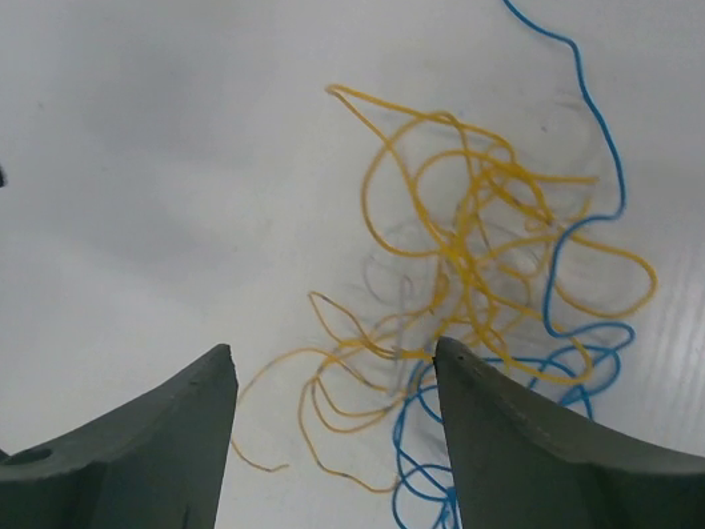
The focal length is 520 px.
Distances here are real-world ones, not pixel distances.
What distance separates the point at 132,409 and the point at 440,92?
0.684 ft

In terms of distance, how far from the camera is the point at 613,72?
220 mm

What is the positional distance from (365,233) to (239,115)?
0.354 ft

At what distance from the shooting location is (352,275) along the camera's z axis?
269 mm

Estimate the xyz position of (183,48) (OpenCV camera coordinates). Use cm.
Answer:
(-10.5, -13.3, 32.5)

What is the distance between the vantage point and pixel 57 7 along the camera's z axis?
380mm

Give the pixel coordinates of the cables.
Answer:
(485, 271)

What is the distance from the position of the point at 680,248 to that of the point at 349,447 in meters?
0.17

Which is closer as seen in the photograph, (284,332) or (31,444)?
(284,332)

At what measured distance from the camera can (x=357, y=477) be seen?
262 mm

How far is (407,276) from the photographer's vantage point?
255 mm

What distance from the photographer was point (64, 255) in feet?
1.21

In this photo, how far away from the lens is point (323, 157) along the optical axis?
0.28 m

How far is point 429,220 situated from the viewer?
25.1 cm

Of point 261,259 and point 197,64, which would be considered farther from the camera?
point 197,64

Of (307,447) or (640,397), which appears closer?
(640,397)

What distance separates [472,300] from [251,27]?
20.0 centimetres

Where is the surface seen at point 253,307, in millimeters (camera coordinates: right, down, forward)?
(-56, 24, 294)
